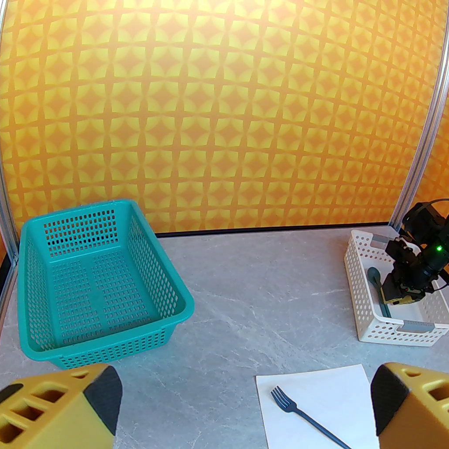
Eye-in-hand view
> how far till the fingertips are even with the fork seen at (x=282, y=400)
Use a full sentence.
The gripper's remaining advance to be level with the fork seen at (x=282, y=400) is 16.7 centimeters.
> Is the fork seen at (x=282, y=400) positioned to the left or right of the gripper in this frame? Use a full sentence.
In this image, the fork seen at (x=282, y=400) sits on the gripper's right.
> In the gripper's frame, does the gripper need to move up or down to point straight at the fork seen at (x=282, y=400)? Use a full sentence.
To aim directly at the fork seen at (x=282, y=400), the end effector must shift, in its own frame, down.
